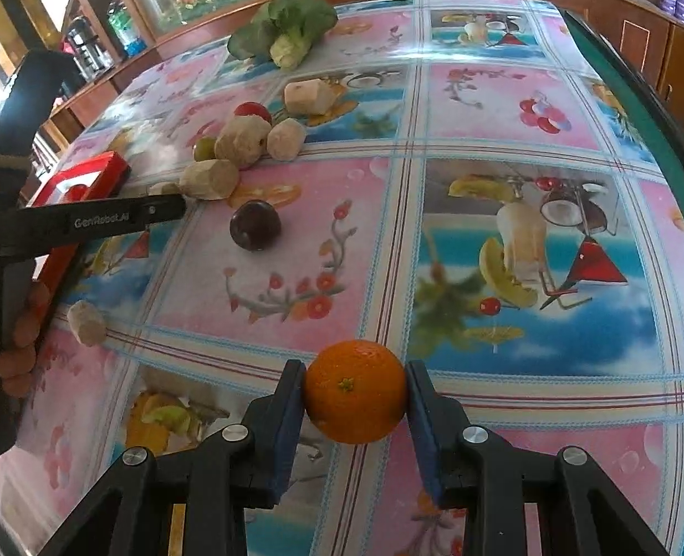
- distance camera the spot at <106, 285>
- 21.0 centimeters
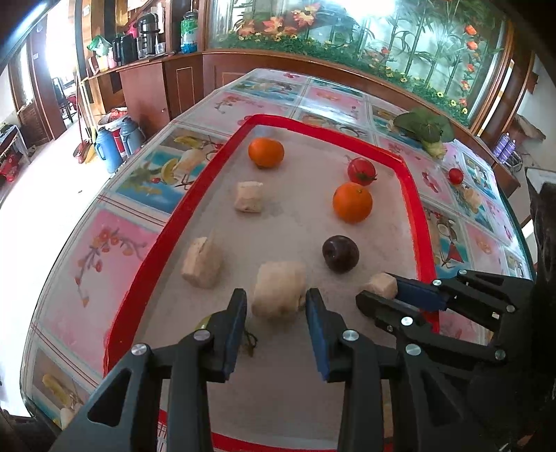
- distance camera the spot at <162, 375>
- 6.1 centimeters
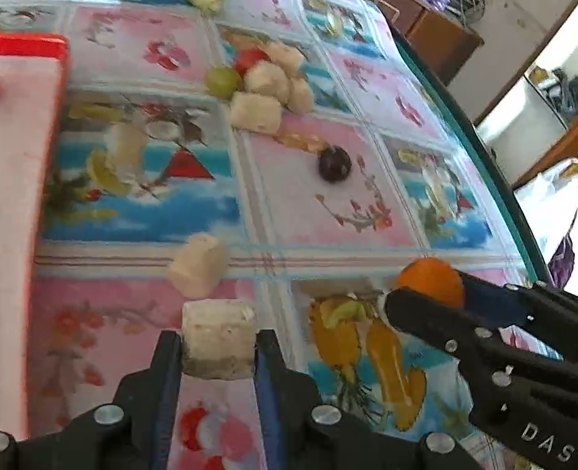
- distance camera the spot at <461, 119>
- 49.4 centimeters
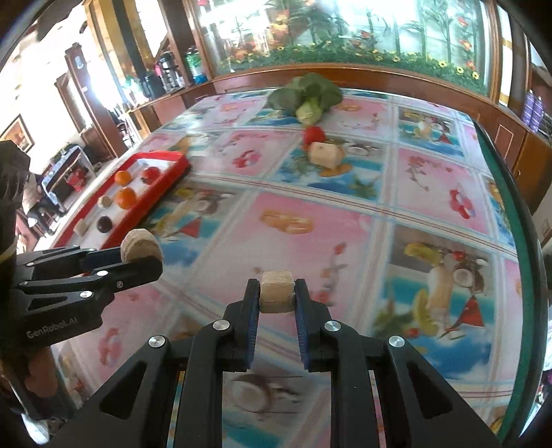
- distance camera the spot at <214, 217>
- 22.5 centimeters
